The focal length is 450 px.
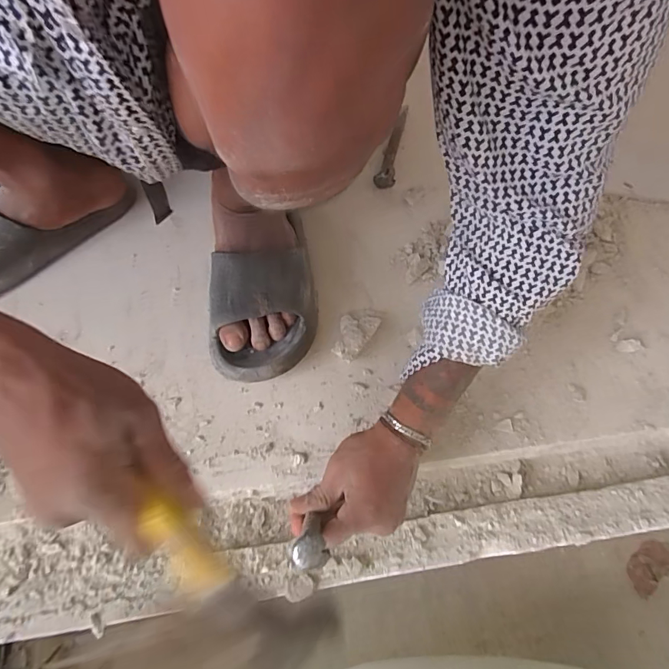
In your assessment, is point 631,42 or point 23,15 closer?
point 23,15

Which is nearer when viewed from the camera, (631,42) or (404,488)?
(631,42)

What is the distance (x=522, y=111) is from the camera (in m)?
0.266

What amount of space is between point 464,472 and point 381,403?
0.137 m

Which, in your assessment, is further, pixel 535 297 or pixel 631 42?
pixel 535 297

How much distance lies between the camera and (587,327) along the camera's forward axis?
542 mm

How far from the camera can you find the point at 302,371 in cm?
51.6

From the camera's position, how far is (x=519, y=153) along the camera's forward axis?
0.960ft

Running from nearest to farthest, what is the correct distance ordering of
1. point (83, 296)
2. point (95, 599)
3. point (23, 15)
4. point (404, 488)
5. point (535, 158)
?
point (23, 15) < point (535, 158) < point (404, 488) < point (95, 599) < point (83, 296)

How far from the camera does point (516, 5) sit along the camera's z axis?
213mm

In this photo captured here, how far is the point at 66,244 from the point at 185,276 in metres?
0.152

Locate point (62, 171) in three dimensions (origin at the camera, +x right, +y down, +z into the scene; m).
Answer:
(-0.306, -0.184, 0.521)

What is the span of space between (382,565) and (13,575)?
0.372 meters

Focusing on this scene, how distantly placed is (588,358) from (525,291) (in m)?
0.249

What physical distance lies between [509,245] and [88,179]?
49.6 cm

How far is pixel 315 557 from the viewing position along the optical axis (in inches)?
12.87

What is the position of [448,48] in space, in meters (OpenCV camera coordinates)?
(0.061, -0.152, 0.236)

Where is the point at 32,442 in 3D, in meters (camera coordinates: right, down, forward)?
(-0.155, 0.056, 0.237)

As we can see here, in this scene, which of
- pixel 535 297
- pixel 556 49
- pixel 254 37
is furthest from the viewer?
pixel 535 297

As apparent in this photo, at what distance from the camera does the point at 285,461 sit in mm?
472

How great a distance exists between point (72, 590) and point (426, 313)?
44.8cm

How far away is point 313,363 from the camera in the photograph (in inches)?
20.46

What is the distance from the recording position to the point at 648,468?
20.90 inches
